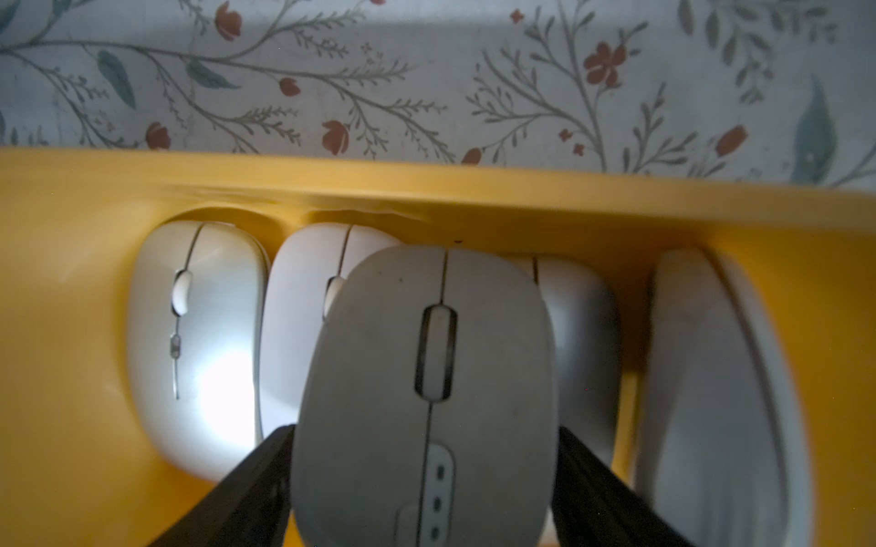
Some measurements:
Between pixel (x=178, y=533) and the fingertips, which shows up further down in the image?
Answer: pixel (x=178, y=533)
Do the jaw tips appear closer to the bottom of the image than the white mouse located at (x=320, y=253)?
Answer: yes
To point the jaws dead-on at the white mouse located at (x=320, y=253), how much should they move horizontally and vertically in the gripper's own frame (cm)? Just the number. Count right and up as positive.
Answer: [-3.6, 4.5]
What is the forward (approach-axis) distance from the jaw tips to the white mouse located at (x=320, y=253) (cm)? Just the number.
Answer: 3.4
